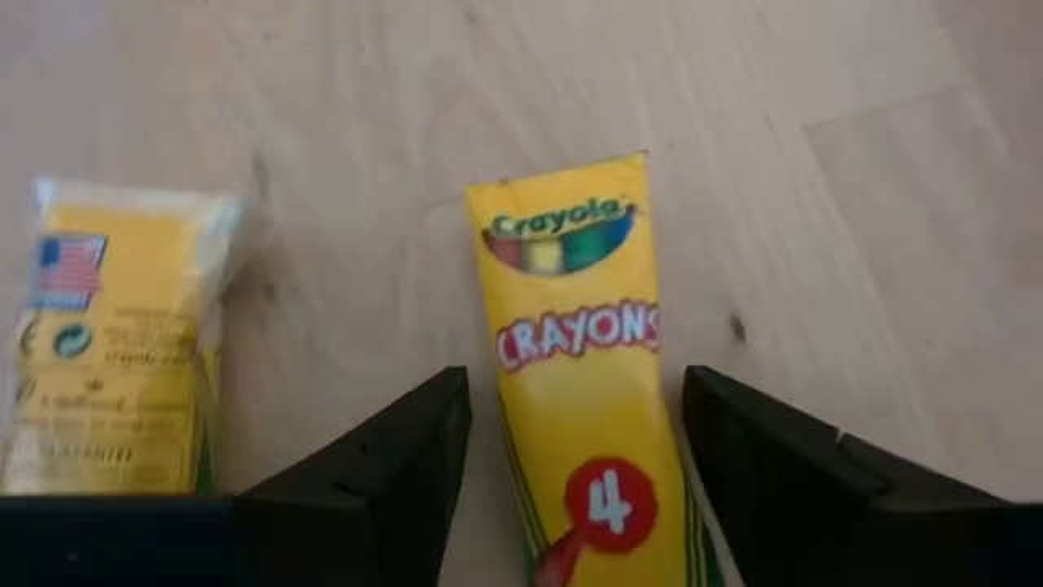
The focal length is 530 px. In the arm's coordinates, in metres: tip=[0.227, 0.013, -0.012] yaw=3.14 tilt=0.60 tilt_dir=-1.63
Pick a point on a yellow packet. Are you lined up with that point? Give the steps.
Yellow packet: pixel (559, 222)
Where the gripper would land if lowered straight down: (575, 387)
Offset right in the image: about -0.006 m
Offset up in the image: about 0.027 m
Image right, in the arm's axes = (cos(yaw), sin(yaw)) = (cos(3.14), sin(3.14)) = (-1.000, 0.002)
Image up, in the arm's axes = (-sin(yaw), cos(yaw)) = (-0.002, -1.000)
Move = offset right * image right + offset up * image up = -0.006 * (-1.000, 0.002) + 0.027 * (-0.002, -1.000) = (0.006, -0.027) m
Target = tip + move = (0.227, 0.013) + (0.006, -0.027) = (0.233, -0.014) m
Length of the move = sqrt(0.006^2 + (-0.027)^2) = 0.028 m
Lined up (within 0.02 m)? 0.028 >= 0.02, so no
